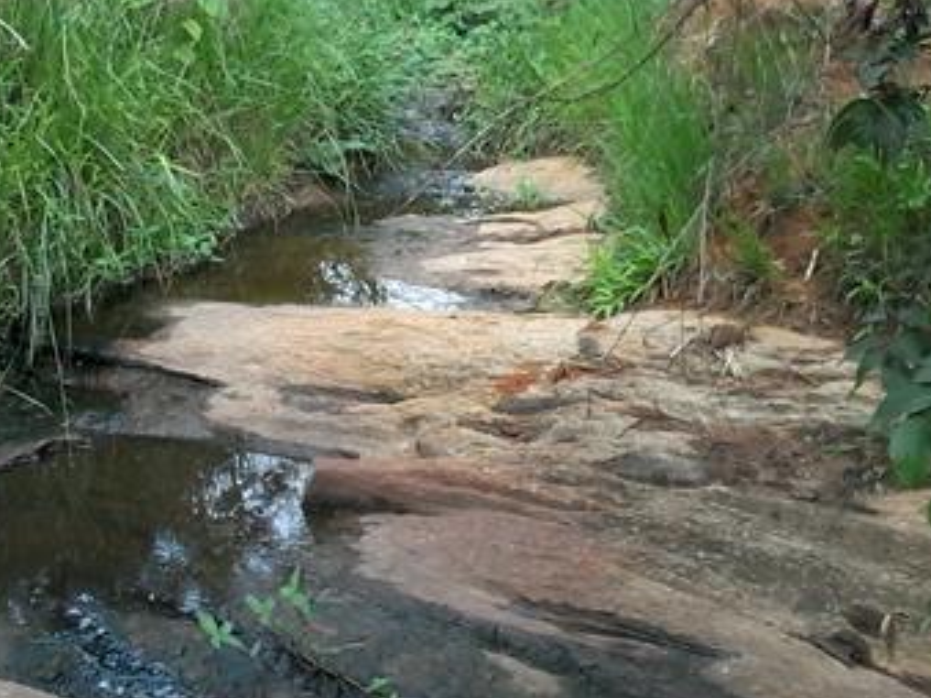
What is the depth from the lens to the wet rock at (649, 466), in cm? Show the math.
Edge pixels: (603, 462), (707, 478)
Actual size parallel to the image plane ≈ 21.8 cm
Size in the image = sqrt((707 - 603)^2 + (478 - 462)^2) = 105 px
Focal length ≈ 1440 px
Depth = focal length * actual size / size in the image = 1440 * 21.8 / 105 = 299.0 cm
